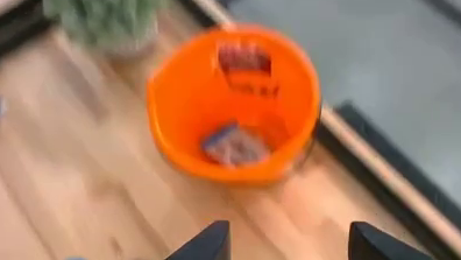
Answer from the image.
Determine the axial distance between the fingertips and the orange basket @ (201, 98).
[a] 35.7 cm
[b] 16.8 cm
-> [a]
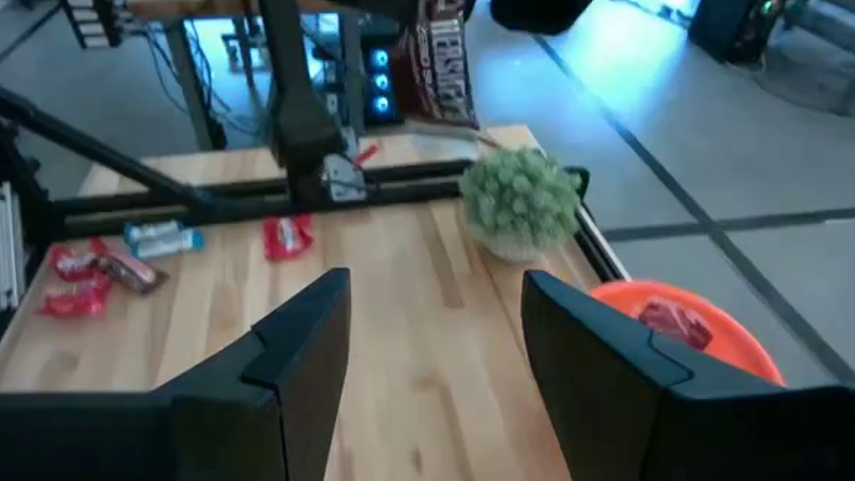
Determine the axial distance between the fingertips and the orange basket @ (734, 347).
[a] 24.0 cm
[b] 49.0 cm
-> [a]
